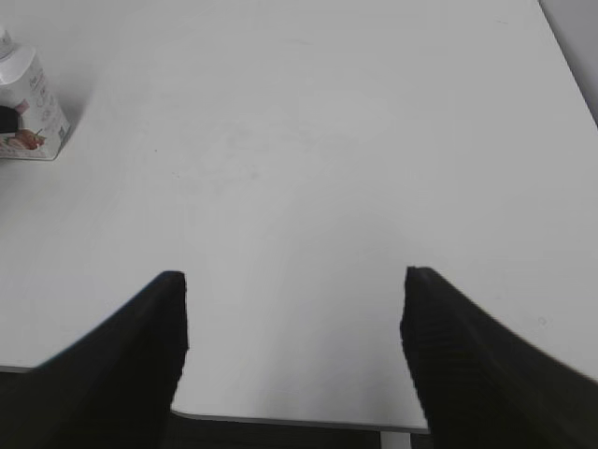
Would turning the camera to the right make the round white cap at column 7, row 46 drift toward the edge of the frame?
Answer:
yes
Is the bottle at column 35, row 136 most distant from the left or right edge of the photo?
Answer:
right
